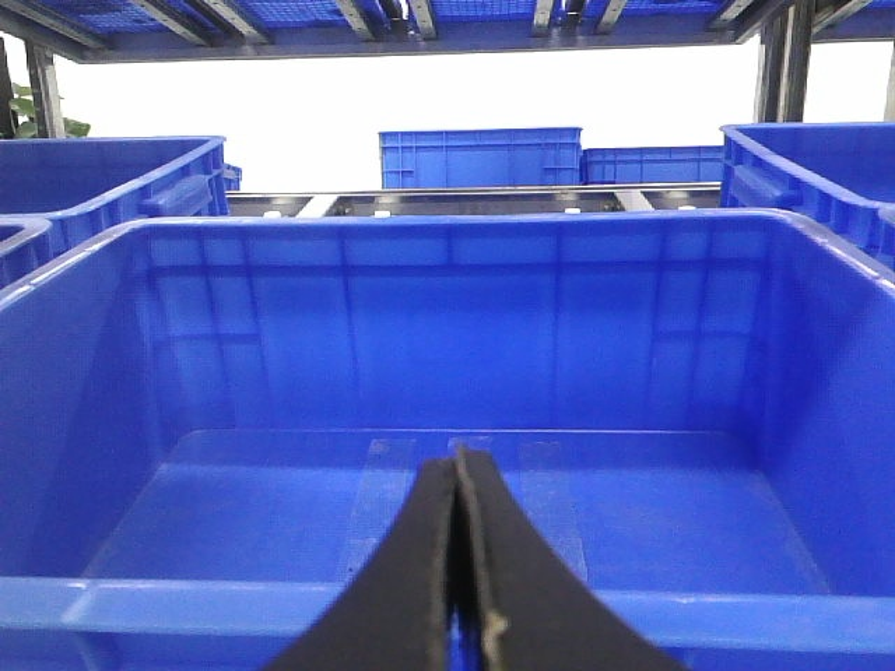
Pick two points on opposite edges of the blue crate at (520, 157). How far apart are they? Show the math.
Real size ~ 38.6 cm
Opposite edges: (382, 160), (579, 155)
Apparent size = sqrt((579 - 382)**2 + (160 - 155)**2) = 197 px
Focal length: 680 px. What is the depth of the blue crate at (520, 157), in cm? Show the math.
Depth = focal length * real size / apparent size = 680 * 38.6 / 197 = 133.2 cm
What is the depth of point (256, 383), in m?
0.477
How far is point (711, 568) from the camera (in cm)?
36.4
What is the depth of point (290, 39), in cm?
178.5
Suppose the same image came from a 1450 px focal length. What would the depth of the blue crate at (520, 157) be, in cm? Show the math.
Depth = focal length * real size / apparent size = 1450 * 38.6 / 197 = 284.1 cm
